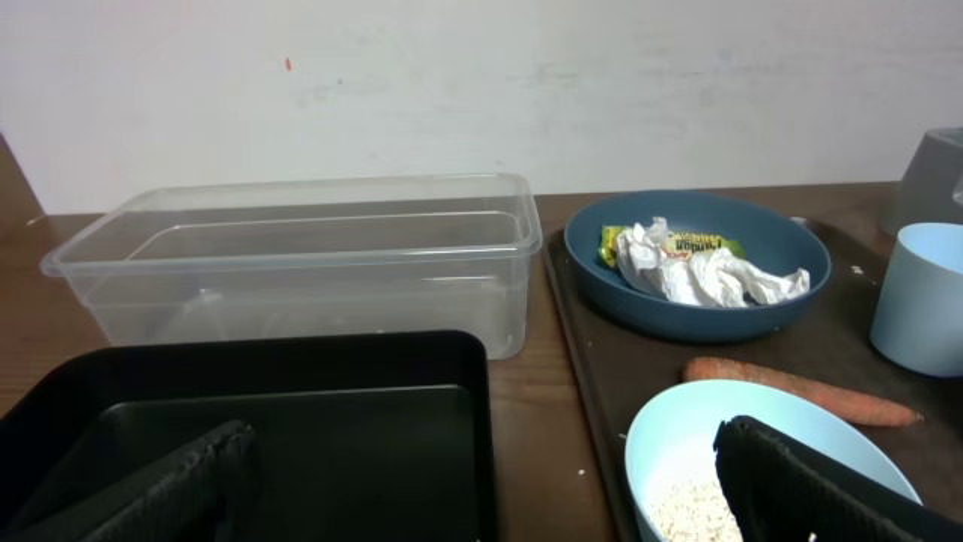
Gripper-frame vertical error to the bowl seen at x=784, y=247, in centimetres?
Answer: down 9.0 cm
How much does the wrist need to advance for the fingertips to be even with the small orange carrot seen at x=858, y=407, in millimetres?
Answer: 151 mm
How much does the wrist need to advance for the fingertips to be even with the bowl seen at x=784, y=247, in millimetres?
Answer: 309 mm
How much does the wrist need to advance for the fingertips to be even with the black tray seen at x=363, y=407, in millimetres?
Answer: 178 mm
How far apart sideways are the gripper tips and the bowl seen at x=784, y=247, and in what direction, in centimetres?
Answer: right 25.3 cm
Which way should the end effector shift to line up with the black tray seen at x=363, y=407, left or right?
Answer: left
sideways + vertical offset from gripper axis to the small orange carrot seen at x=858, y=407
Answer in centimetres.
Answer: right 22.0 cm, then down 12.4 cm
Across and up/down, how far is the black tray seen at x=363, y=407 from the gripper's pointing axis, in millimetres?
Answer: left 80 mm, then down 149 mm
